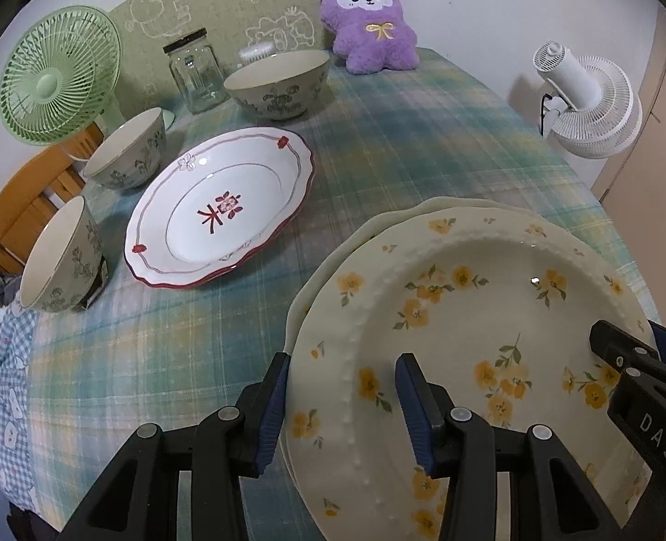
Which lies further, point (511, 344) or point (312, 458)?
point (511, 344)

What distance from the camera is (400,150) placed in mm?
246

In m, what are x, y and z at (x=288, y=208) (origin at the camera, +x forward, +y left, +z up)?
(0.182, 0.029, 0.041)

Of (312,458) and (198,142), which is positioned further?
(198,142)

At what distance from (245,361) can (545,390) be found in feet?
0.586

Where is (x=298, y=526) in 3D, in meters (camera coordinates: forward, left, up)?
(0.111, 0.021, -0.143)

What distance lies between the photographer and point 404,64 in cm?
34.5

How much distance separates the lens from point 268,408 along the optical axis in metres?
0.080

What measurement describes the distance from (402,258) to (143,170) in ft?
1.008

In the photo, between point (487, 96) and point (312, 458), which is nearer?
point (312, 458)

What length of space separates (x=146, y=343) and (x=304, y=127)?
26.6 centimetres

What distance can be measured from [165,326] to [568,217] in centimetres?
34.8

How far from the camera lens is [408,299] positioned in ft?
0.434

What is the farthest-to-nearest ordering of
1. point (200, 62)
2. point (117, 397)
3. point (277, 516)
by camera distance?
point (200, 62) → point (117, 397) → point (277, 516)

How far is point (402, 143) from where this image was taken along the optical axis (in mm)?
251

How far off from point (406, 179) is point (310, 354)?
17.4cm

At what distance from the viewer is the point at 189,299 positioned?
0.195m

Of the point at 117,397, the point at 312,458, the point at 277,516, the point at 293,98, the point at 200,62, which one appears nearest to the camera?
the point at 312,458

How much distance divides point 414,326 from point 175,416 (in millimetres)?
164

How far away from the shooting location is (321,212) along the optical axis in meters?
0.217

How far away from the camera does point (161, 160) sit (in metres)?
0.318

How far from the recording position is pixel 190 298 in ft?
0.641

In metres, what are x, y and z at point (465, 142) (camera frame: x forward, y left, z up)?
(0.245, -0.132, 0.132)
